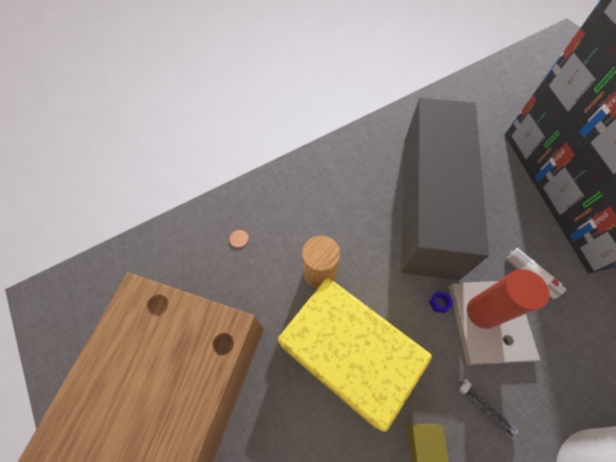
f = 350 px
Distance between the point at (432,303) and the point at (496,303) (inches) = 2.4
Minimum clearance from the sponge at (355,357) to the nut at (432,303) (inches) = 1.7
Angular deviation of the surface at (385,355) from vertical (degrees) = 90
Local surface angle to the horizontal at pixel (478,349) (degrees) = 0
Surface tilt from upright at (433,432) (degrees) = 90
